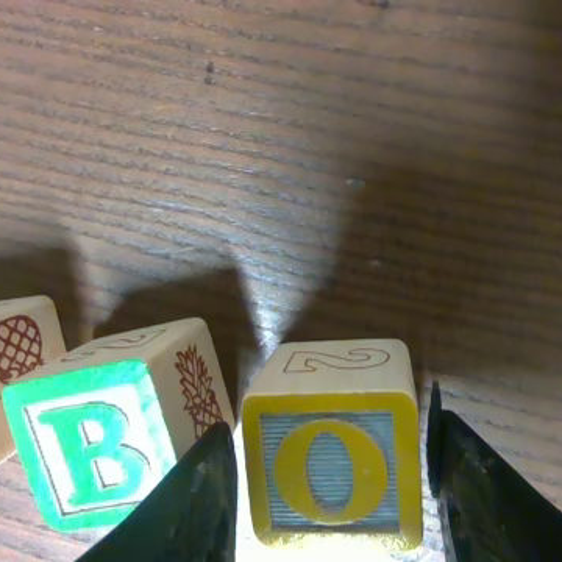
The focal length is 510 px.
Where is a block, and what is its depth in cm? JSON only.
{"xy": [114, 408], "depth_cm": 8.9}
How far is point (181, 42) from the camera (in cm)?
10.6
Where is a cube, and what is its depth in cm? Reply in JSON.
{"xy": [330, 408], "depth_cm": 8.3}
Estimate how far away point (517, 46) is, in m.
0.099
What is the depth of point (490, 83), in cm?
10.0
